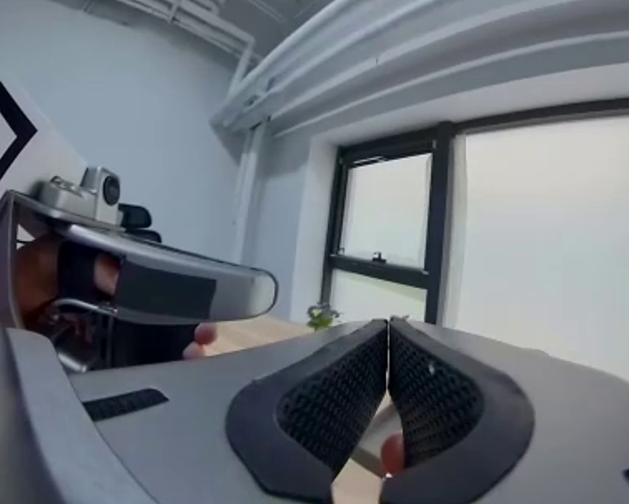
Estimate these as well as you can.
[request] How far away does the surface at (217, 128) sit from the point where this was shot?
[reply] 2.18 m
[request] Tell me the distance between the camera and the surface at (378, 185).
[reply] 1.58 m
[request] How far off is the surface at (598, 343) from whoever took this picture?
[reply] 0.62 m
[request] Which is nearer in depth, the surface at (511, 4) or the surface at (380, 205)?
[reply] the surface at (511, 4)
